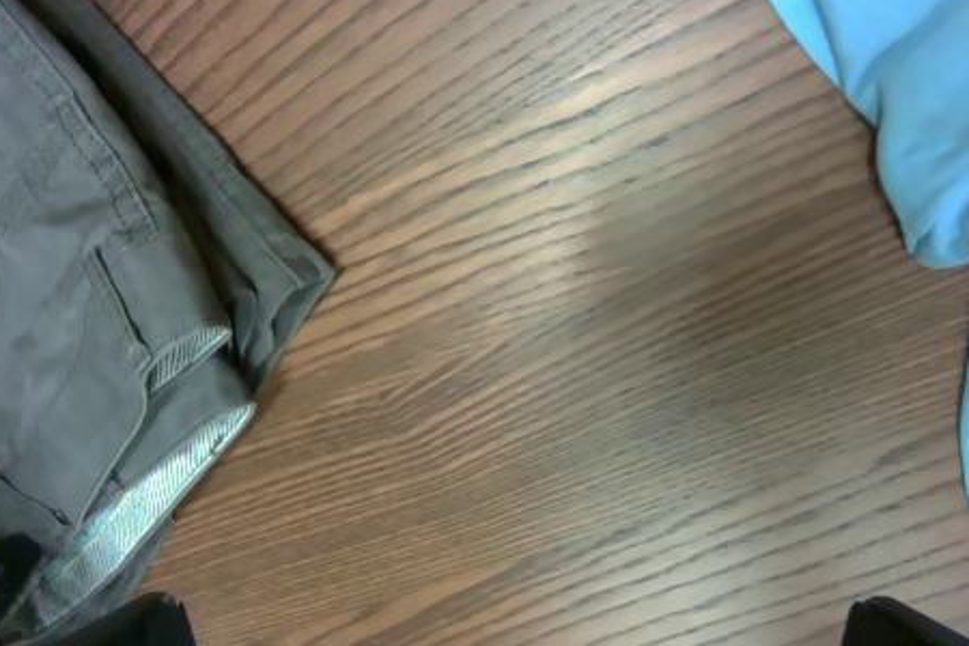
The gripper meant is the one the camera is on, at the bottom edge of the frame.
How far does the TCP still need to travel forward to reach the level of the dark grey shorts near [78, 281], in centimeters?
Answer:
22.2 centimeters
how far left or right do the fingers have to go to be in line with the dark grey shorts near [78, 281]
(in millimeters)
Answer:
left by 194 millimeters
